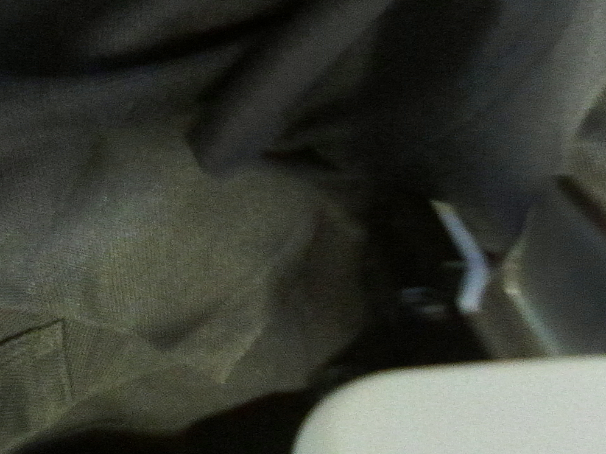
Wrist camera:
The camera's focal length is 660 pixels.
Seen from the camera, which is farther off, the point at (373,419) or the point at (344,176)?
(1) the point at (373,419) (2) the point at (344,176)
2
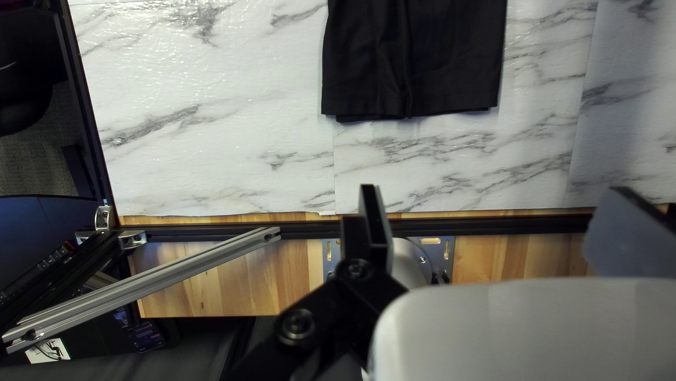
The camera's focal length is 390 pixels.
Seen from the camera, which is farther off, the point at (598,300) or the point at (561,58)?
(1) the point at (561,58) (2) the point at (598,300)
1
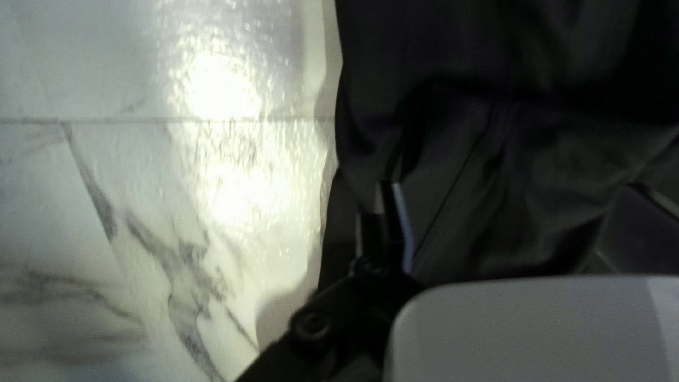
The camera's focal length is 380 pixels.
Seen from the camera, which is farther off, the point at (390,224) or the point at (297,356)?
(1) the point at (390,224) (2) the point at (297,356)
1
